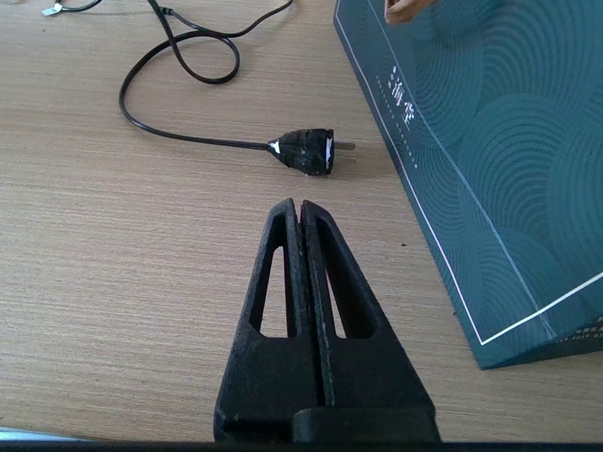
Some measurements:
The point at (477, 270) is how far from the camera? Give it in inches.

8.1 inches

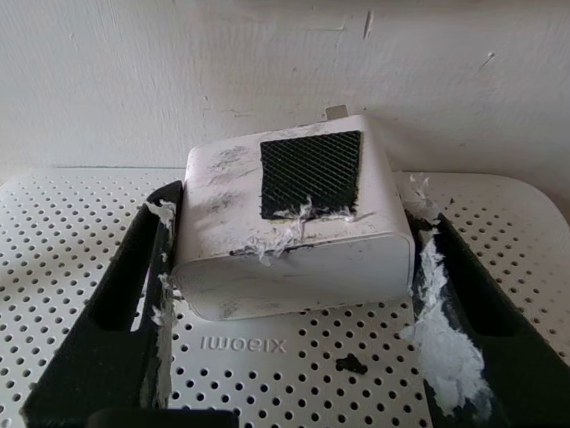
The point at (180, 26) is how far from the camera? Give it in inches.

5.1 inches

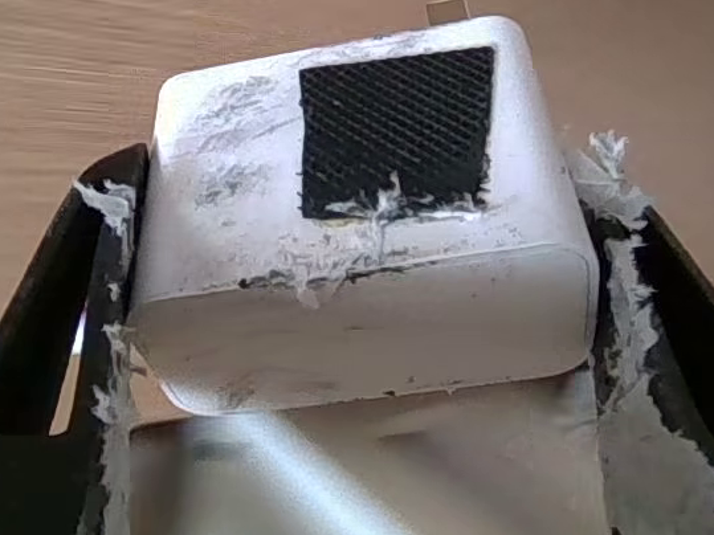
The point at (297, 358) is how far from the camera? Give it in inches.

4.8 inches

